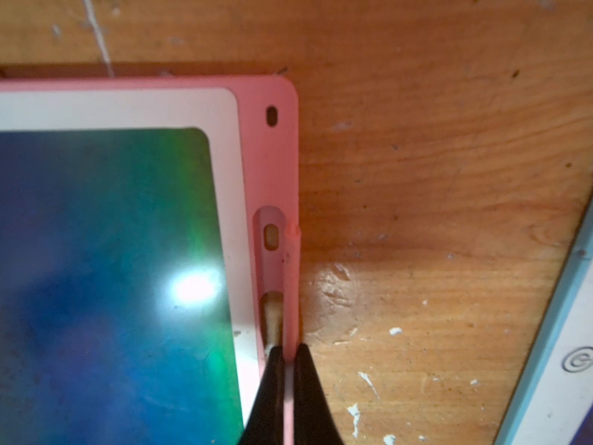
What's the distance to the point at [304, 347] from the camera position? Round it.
About 9 centimeters.
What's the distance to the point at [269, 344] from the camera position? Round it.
About 10 centimeters.
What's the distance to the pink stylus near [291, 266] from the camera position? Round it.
About 8 centimeters.
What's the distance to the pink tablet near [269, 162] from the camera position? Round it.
About 7 centimeters.
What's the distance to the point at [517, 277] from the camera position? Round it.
About 9 centimeters.
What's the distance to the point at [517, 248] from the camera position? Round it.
About 9 centimeters.
